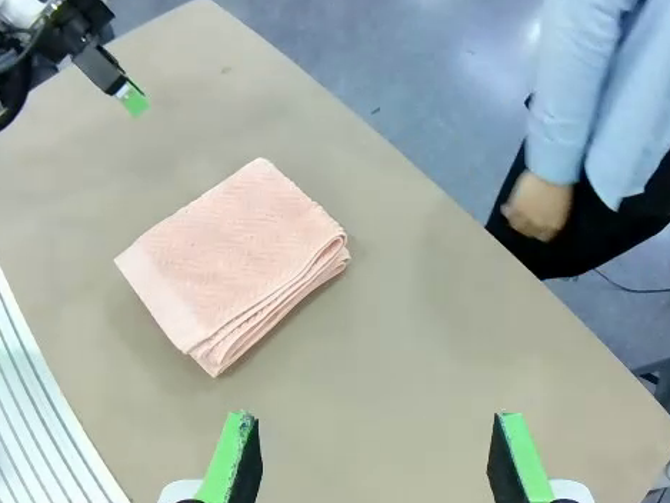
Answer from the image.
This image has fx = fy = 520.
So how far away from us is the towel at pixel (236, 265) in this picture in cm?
63.3 cm.

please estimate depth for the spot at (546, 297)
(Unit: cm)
66.8 cm.

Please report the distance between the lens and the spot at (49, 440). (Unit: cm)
69.9 cm.

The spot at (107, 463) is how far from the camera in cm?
55.5 cm.

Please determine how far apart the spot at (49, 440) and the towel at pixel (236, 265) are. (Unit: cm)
44.1 cm.

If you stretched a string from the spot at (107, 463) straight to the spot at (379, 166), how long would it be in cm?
55.8 cm.

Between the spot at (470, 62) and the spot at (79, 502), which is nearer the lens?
The spot at (79, 502).

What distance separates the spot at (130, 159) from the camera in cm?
77.4 cm.

